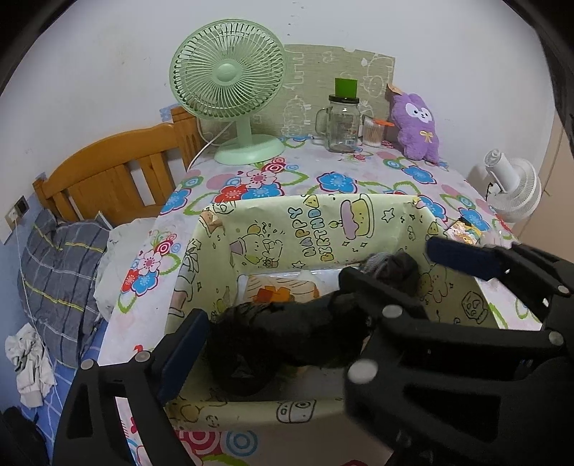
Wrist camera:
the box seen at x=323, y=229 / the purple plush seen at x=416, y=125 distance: 20 inches
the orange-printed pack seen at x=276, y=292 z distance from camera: 6 inches
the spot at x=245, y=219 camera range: 7 inches
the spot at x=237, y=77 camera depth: 11 inches
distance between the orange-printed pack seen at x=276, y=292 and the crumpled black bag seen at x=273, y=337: 2 inches
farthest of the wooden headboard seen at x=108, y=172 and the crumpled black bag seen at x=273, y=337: The wooden headboard
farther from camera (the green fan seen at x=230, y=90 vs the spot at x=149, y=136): The spot at x=149, y=136
